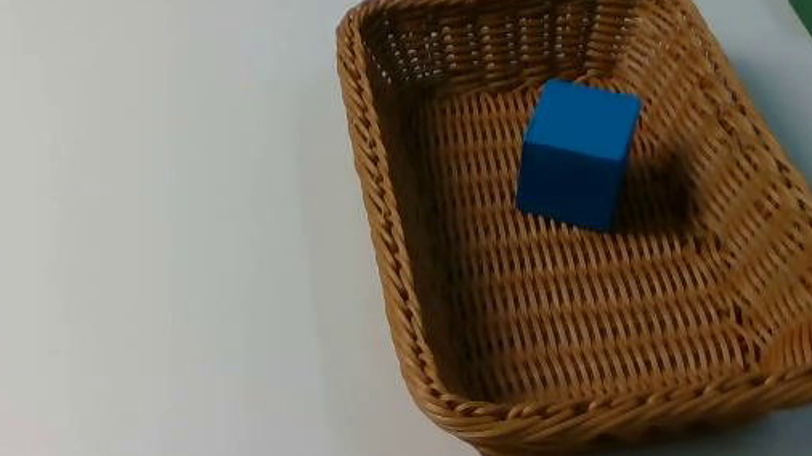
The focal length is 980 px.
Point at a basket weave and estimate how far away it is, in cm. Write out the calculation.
Location: (552, 339)
Edges: (375, 248), (788, 160)
Span in the image = √((788 − 375)² + (248 − 160)²) = 422 px
Physical span ≈ 19.6 cm
Depth = focal length × physical span ÷ span in the image = 980 × 19.6 ÷ 422 = 45.5 cm
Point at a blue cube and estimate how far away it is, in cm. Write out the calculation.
Location: (581, 127)
Edges: (559, 219), (591, 87)
Span in the image = √((591 − 559)² + (219 − 87)²) = 136 px
Physical span ≈ 6.9 cm
Depth = focal length × physical span ÷ span in the image = 980 × 6.9 ÷ 136 = 49.7 cm
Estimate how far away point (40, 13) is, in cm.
66.7
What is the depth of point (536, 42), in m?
0.58
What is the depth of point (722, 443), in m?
0.44
